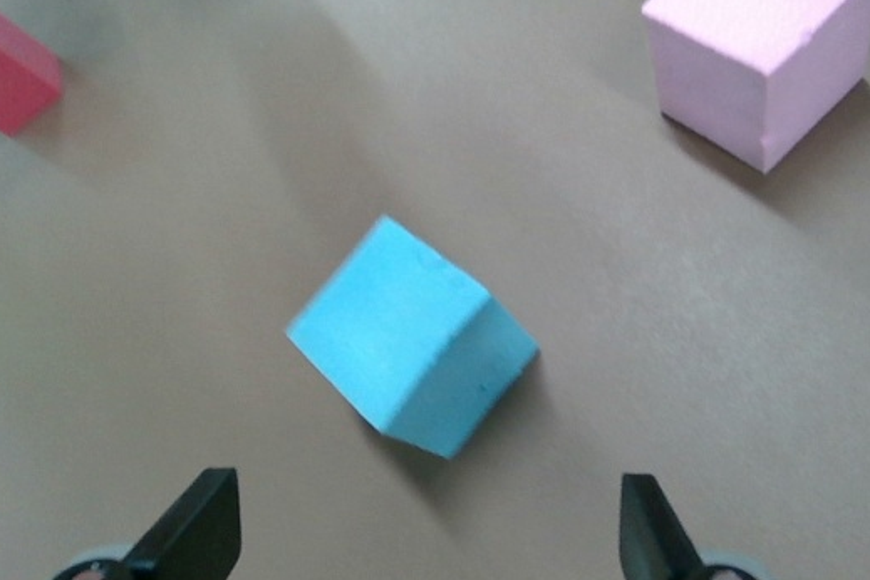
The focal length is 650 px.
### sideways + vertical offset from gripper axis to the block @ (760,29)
In the tool frame, pointing the fingers straight at the block @ (760,29) calls for a shift of 11.0 centimeters to the right and 12.9 centimeters up.

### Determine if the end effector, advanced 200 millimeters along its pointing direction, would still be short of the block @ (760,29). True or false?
False

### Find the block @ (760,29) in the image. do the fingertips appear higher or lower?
In the image, the fingertips appear lower than the block @ (760,29).

